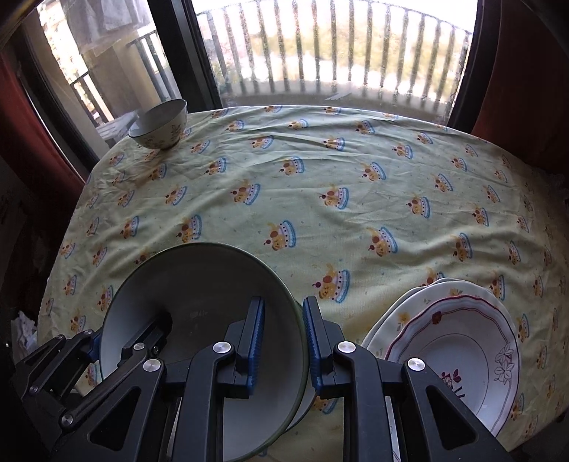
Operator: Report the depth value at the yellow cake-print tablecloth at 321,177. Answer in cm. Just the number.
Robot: 30.1
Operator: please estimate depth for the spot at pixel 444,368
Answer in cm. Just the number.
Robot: 14.2
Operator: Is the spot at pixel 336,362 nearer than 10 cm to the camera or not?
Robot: Yes
